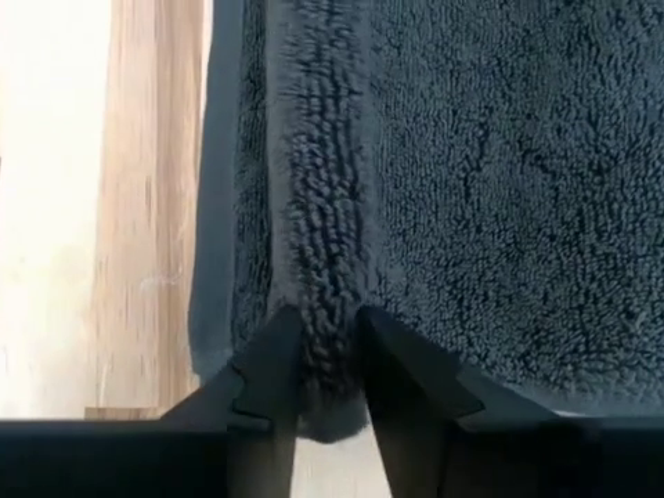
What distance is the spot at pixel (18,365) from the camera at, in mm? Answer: 174 mm
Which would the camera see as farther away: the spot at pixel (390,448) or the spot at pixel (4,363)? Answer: the spot at pixel (4,363)
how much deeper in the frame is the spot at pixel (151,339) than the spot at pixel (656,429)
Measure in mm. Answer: 143 mm
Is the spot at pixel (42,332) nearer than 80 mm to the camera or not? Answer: no
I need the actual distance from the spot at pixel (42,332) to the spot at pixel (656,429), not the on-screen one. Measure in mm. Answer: 204 mm
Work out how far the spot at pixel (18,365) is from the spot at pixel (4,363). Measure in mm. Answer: 6 mm
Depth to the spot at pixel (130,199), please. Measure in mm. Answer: 189 mm
